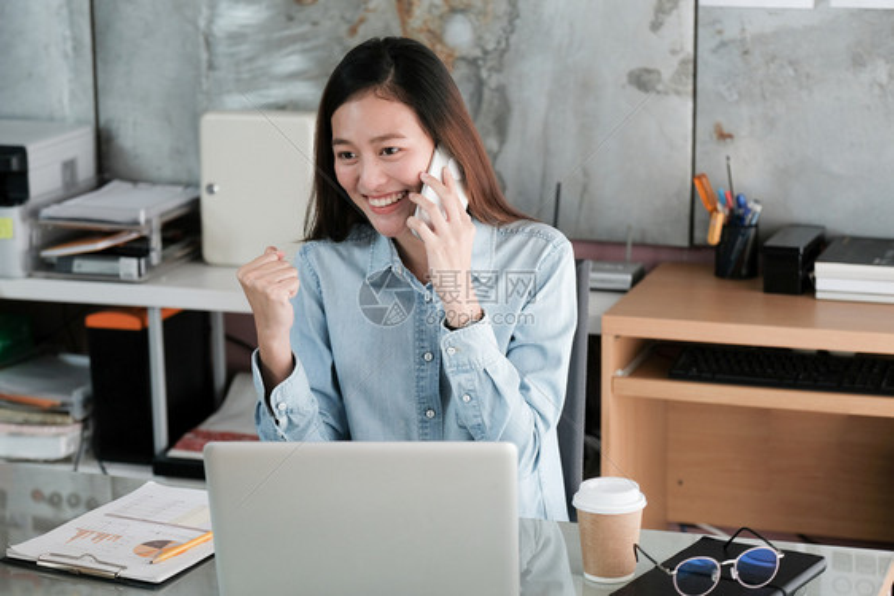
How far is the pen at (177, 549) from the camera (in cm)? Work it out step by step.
Edges: (151, 561), (212, 534)
Physical size across the line of sight ≈ 8.3 cm
Size in the image = √((212 - 151)² + (561 - 534)²) = 67 px
Focal length ≈ 1940 px
Distance = focal length · physical size / size in the image = 1940 · 8.3 / 67 = 240.3 cm
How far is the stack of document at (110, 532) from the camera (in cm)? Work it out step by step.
Edges: (37, 566), (203, 490)
Physical size across the line of sight ≈ 22.8 cm
Size in the image = √((203 - 37)² + (566 - 490)²) = 183 px
Distance = focal length · physical size / size in the image = 1940 · 22.8 / 183 = 241.7 cm
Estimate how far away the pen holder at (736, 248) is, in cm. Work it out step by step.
Edges: (736, 224), (736, 280)
Physical size across the line of sight ≈ 10.6 cm
Size in the image = 280 - 224 = 56 px
Distance = focal length · physical size / size in the image = 1940 · 10.6 / 56 = 367.2 cm
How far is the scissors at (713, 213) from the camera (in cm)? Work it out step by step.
Edges: (700, 173), (717, 245)
Physical size across the line of sight ≈ 14.2 cm
Size in the image = √((717 - 700)² + (245 - 173)²) = 74 px
Distance = focal length · physical size / size in the image = 1940 · 14.2 / 74 = 372.3 cm
